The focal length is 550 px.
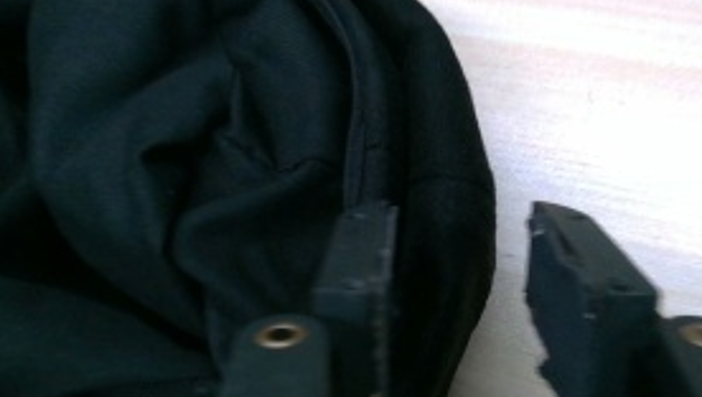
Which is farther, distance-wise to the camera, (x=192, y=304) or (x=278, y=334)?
(x=192, y=304)

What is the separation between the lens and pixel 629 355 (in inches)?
2.67

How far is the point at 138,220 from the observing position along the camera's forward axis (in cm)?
13.1

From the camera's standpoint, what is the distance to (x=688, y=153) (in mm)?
159

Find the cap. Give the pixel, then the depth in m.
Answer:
(125, 161), 0.138 m

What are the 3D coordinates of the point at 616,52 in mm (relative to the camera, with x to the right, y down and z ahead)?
(90, -50, 179)

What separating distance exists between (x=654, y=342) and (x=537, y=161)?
0.114 metres

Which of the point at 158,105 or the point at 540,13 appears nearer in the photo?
the point at 158,105

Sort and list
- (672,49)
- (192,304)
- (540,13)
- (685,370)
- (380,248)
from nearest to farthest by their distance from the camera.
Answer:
(685,370) → (380,248) → (192,304) → (672,49) → (540,13)

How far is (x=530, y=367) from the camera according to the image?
14.9cm

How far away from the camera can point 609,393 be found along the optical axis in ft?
0.228

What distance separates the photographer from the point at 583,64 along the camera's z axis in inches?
7.13

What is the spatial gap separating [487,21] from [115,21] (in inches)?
4.79

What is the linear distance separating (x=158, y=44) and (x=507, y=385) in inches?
5.42

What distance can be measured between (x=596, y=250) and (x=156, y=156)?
106mm

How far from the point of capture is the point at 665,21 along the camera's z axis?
0.178 meters

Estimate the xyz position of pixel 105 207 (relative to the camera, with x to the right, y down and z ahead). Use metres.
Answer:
(-0.056, 0.002, 0.134)

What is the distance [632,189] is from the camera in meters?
0.160
